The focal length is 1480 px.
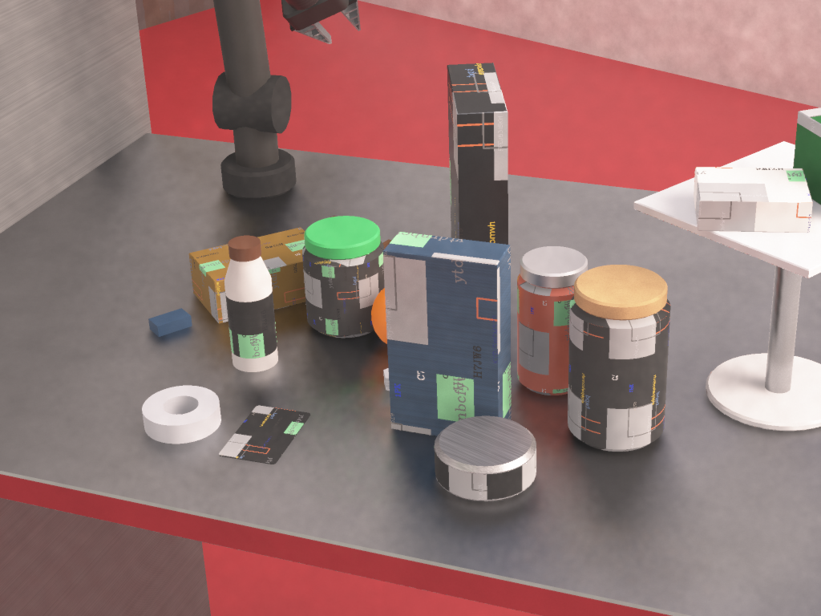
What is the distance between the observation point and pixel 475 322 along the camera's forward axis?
123.7 cm

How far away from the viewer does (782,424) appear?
4.230ft

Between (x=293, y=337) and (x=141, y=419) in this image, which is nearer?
(x=141, y=419)

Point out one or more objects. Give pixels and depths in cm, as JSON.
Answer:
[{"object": "card", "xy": [264, 435], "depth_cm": 131.5}, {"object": "box", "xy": [478, 154], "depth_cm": 144.0}]

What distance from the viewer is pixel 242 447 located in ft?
4.256

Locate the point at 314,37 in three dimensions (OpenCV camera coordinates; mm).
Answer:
(-134, -377, 2062)

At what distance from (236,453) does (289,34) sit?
4183 mm

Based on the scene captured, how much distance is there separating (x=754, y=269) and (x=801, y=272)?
0.431m

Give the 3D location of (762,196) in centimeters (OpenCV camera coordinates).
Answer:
(28.4, -9.0, 119.8)

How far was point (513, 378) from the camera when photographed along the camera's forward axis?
138.9 centimetres

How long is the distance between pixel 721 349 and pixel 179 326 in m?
0.538

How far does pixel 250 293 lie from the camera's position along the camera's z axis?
4.519ft

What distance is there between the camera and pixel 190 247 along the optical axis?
5.481 ft

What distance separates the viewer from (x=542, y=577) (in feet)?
3.690

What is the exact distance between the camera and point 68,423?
4.410 feet

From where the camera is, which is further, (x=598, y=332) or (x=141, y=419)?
(x=141, y=419)

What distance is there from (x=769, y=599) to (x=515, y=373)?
0.379 m

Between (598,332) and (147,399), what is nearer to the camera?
(598,332)
